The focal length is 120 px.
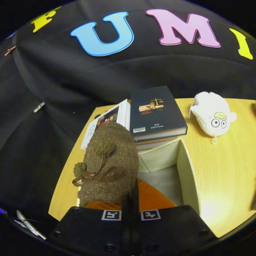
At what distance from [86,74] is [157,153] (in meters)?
0.637

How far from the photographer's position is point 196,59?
0.436m

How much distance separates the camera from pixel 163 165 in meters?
0.305

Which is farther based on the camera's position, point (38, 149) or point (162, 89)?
point (38, 149)

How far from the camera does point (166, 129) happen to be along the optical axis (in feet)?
1.014

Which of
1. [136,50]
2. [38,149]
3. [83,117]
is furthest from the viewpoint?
[83,117]

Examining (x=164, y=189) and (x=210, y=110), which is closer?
(x=164, y=189)

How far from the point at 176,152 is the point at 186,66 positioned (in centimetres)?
54.2

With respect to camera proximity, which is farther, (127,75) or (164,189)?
(127,75)

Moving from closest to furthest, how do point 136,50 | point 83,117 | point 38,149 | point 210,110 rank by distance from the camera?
point 210,110 < point 136,50 < point 38,149 < point 83,117

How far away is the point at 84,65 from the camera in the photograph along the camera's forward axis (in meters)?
0.548

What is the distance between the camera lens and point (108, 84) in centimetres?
64.5

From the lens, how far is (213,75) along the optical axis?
0.479 m

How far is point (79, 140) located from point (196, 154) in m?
0.577

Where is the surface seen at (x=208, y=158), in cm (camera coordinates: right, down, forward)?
(27.0, 11.4, 31.0)

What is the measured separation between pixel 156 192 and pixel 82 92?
2.512 ft

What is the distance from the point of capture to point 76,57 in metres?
0.509

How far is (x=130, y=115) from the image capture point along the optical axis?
0.407 meters

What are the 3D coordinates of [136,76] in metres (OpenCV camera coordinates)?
(0.044, -0.329, 0.596)

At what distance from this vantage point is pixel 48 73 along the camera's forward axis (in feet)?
1.847

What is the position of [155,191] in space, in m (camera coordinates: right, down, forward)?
(0.028, 0.074, 0.100)

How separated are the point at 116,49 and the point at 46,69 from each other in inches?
19.20

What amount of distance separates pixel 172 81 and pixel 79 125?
0.748m
